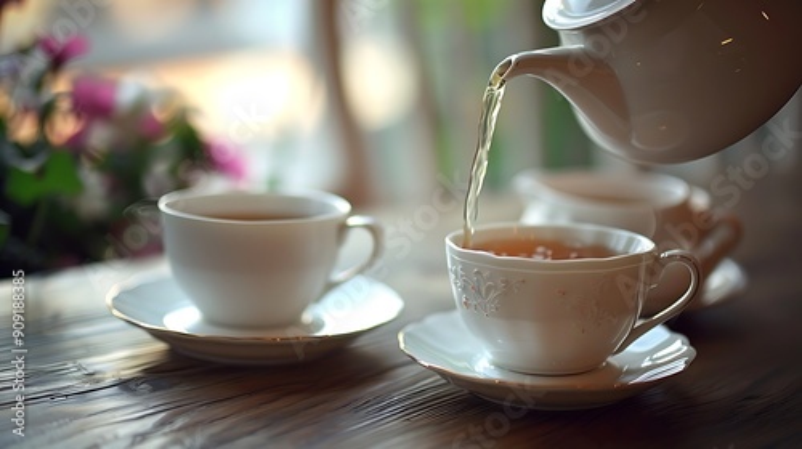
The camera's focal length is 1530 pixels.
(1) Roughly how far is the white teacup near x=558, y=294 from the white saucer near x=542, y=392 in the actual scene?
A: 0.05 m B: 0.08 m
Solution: A
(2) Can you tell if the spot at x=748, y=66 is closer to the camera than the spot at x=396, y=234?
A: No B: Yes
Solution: B
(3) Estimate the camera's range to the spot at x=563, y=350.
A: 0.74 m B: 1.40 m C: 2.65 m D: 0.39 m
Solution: A
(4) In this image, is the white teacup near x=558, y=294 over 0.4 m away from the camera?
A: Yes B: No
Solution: A
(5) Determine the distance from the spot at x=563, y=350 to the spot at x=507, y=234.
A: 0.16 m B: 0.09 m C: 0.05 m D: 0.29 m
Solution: B
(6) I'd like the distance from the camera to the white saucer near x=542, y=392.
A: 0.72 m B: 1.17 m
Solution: A
